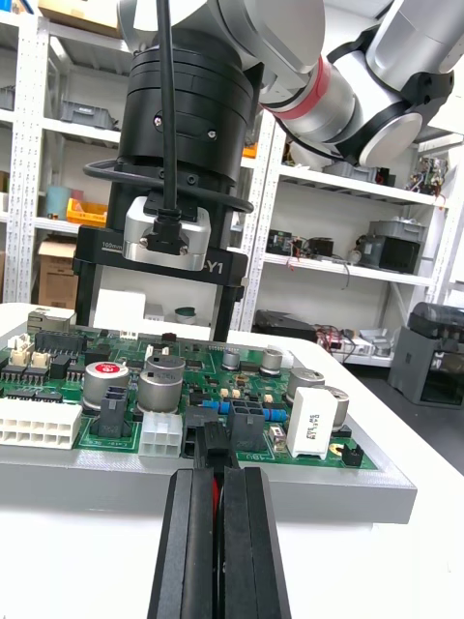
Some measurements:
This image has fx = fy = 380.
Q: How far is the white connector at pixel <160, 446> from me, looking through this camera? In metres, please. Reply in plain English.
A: The white connector at pixel <160, 446> sits 0.138 metres from the camera.
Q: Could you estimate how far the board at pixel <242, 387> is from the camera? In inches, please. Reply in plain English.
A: The board at pixel <242, 387> sits 8.5 inches from the camera.
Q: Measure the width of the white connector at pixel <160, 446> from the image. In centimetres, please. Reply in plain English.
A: The real width of the white connector at pixel <160, 446> is roughly 1.5 centimetres.
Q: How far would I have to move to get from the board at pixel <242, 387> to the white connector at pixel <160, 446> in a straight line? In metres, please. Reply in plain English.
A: A straight line from the board at pixel <242, 387> to the white connector at pixel <160, 446> would be 0.085 metres long.
